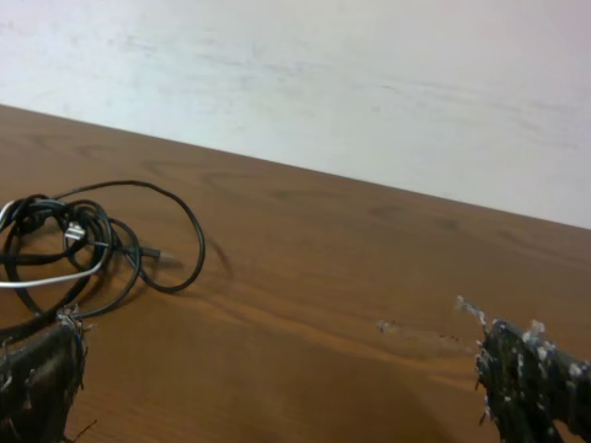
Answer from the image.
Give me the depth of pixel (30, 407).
Approx. 7.3 cm.
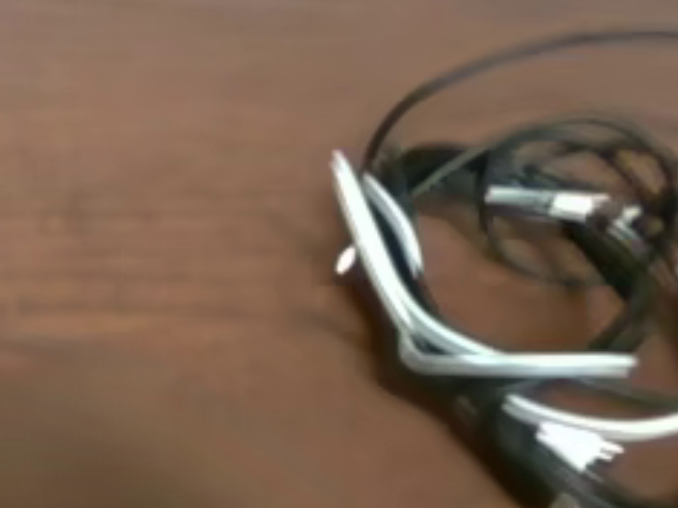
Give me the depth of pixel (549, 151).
Approx. 43.7 cm.
